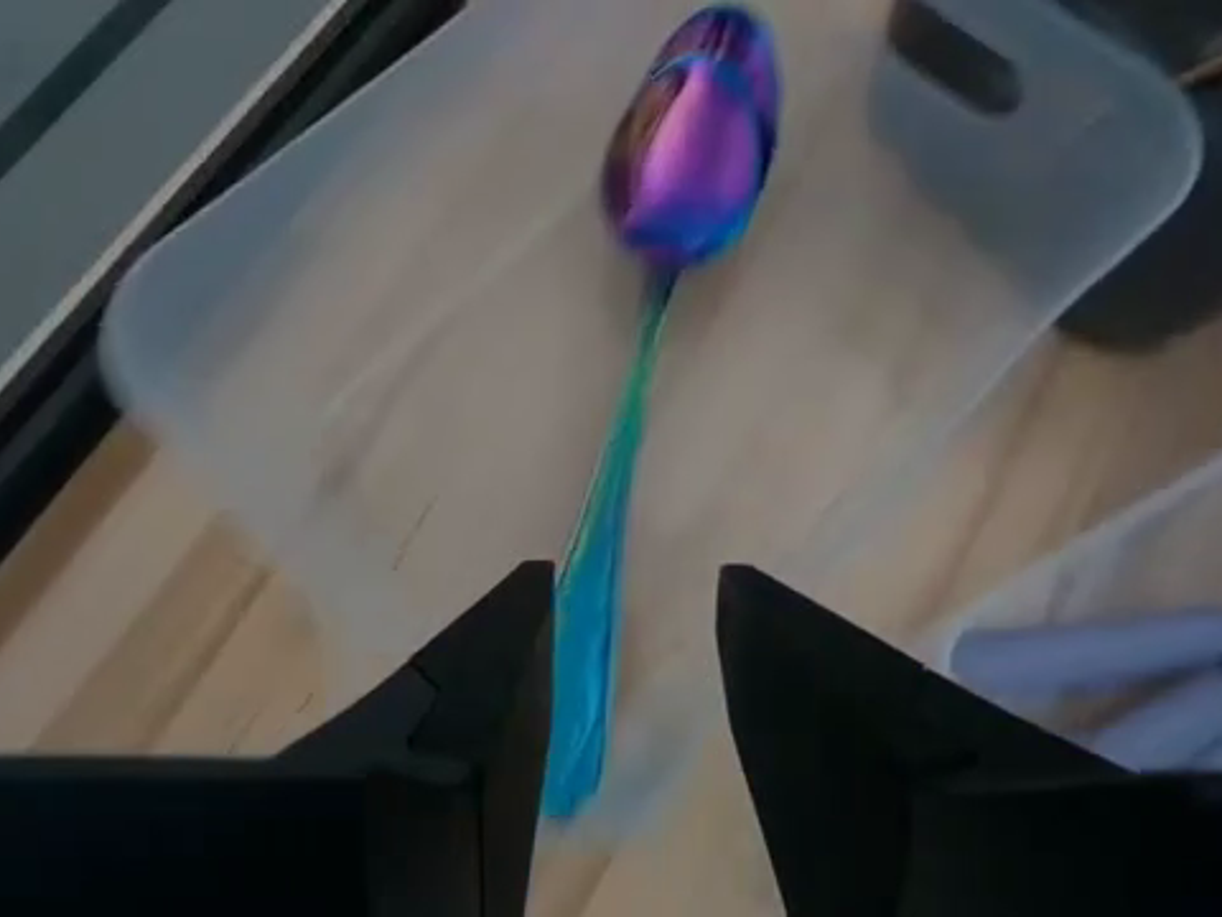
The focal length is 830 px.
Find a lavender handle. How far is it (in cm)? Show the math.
Pixel: (1055, 658)
Edge pixels: (1120, 619), (1126, 684)
Size in pixels = sqrt((1126 - 1120)^2 + (684 - 619)^2) = 65 px
True size: about 1.6 cm
Depth = focal length * true size / size in pixels = 830 * 1.6 / 65 = 20.4 cm
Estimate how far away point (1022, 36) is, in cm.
19.3
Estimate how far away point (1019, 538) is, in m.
0.220
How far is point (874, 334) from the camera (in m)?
0.238
